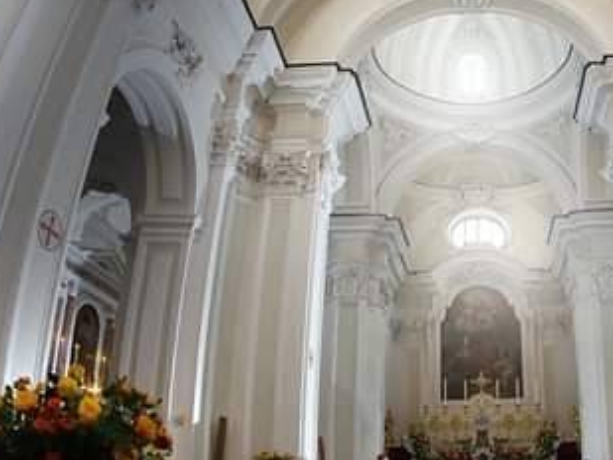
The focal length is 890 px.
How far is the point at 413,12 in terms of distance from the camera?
1366 cm

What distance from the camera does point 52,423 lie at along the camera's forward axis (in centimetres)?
393

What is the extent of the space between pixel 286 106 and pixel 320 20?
5.06 feet

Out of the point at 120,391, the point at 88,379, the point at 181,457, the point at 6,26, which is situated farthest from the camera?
the point at 88,379

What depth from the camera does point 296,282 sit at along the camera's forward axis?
12.1m

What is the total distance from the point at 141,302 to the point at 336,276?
330 inches

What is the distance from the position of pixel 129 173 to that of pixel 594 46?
6.85m

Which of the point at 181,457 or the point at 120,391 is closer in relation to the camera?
the point at 120,391

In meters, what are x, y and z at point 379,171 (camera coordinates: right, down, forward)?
(1.60, -1.27, 19.21)

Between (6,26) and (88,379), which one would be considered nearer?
(6,26)

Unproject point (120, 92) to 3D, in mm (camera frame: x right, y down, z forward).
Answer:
(-2030, -1550, 10265)

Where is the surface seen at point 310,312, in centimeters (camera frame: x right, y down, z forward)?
(9, 109, 1223)

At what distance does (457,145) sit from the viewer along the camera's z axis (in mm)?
19655

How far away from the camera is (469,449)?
848 inches

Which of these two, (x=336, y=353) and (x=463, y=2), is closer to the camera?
(x=463, y=2)

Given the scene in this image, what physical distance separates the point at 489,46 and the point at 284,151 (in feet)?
29.5

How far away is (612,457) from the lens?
50.9ft

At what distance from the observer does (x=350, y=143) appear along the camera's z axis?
18741mm

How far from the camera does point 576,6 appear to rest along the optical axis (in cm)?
1291

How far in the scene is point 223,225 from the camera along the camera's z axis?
11573mm

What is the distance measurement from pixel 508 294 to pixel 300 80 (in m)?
12.5

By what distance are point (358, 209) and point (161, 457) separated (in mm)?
14578

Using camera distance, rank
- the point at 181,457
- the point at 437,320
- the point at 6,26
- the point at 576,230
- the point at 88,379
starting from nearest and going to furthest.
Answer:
the point at 6,26 < the point at 181,457 < the point at 88,379 < the point at 576,230 < the point at 437,320
